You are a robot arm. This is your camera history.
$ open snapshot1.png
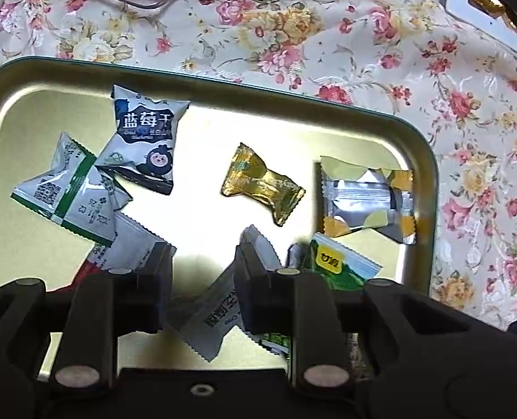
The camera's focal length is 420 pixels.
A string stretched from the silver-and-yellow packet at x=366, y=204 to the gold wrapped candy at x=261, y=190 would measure sixty-five millimetres.
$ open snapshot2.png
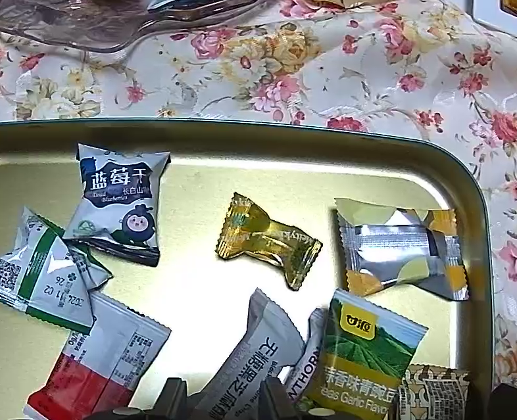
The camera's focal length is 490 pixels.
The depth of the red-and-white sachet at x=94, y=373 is two hundred eleven millimetres.
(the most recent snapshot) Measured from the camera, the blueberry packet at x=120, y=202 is two hundred thirty-two millimetres away.
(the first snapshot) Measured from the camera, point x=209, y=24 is two hundred fifty-three millimetres away.
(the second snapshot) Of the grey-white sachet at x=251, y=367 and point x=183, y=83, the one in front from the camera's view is the grey-white sachet at x=251, y=367.
